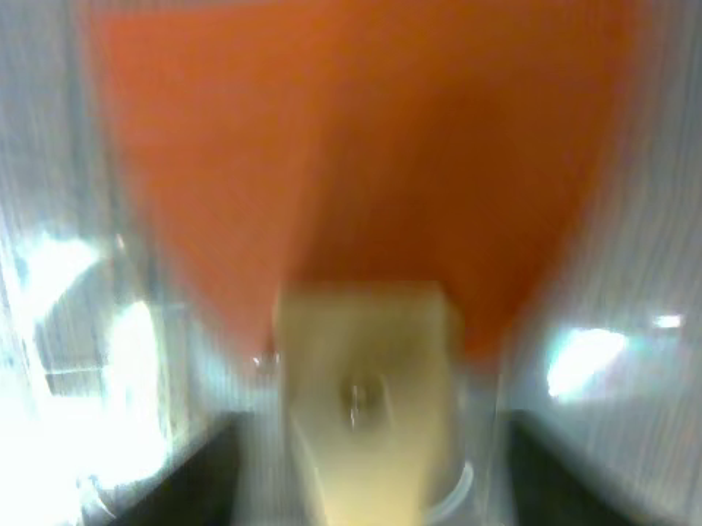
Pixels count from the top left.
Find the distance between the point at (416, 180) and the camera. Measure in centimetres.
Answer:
roughly 14.3 centimetres
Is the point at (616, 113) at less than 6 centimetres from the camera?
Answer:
no
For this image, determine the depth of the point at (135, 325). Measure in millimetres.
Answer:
roughly 159 millimetres
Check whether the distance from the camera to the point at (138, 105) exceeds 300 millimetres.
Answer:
no
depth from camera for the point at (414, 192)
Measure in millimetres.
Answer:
roughly 145 millimetres
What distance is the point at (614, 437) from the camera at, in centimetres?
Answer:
roughly 17.3 centimetres
